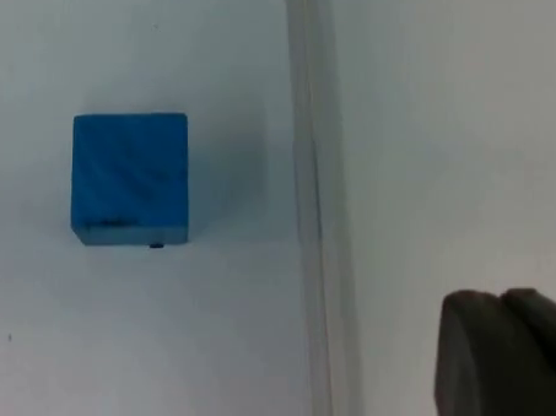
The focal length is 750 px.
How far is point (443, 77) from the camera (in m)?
0.390
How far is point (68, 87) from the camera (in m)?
0.382
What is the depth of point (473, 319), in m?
0.106
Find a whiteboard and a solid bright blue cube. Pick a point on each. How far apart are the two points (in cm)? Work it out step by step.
Whiteboard: at (192, 329), depth ≈ 34.7 cm
Solid bright blue cube: at (129, 182), depth ≈ 31.5 cm
Difference in the image plane ≈ 7.5 cm
Depth difference = 34.7 - 31.5 = 3.2 cm
Straight-line distance = √(difference in the image plane² + depth difference²) = √(7.5² + 3.2²) = 8.2 cm
